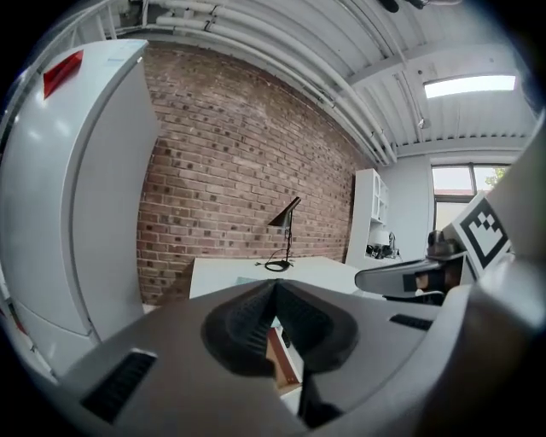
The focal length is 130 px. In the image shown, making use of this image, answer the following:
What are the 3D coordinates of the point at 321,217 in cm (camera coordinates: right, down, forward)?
(47.9, -0.1, 128.0)

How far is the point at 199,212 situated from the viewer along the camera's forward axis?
71.3 centimetres

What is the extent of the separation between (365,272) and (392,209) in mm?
2858

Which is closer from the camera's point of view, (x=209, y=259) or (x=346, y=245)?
(x=209, y=259)

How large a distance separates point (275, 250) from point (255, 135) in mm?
901

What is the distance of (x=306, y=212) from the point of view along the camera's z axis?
45.95 inches

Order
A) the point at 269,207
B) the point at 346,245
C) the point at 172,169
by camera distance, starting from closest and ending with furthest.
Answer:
1. the point at 172,169
2. the point at 269,207
3. the point at 346,245

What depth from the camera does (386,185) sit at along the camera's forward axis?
208.5cm

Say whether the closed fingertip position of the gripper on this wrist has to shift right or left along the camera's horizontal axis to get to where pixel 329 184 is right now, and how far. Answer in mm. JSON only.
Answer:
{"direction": "right", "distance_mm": 596}

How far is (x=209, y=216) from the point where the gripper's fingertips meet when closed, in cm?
75.9

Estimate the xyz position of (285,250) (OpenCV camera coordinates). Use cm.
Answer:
(9.2, 28.1, 107.0)

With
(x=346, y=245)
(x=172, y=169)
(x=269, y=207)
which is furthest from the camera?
(x=346, y=245)

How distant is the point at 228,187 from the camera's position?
79.4 cm

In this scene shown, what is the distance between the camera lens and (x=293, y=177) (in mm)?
1065

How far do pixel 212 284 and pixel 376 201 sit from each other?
77.02 inches

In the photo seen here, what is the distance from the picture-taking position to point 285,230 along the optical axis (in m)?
1.06

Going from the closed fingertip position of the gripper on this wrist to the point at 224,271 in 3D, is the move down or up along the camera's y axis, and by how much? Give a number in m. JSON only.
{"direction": "down", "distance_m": 0.234}

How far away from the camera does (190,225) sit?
2.267ft

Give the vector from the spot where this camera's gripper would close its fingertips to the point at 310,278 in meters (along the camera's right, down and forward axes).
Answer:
(0.207, 0.309, 0.595)

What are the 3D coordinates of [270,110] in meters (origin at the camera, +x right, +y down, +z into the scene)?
(-0.030, -0.897, 0.903)

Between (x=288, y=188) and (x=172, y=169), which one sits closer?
(x=172, y=169)

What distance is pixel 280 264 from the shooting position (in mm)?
863

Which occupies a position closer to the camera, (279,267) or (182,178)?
(182,178)

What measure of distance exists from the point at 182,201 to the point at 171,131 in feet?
1.49

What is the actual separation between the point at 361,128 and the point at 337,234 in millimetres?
1466

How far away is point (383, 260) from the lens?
4.048 feet

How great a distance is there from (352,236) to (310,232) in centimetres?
72.5
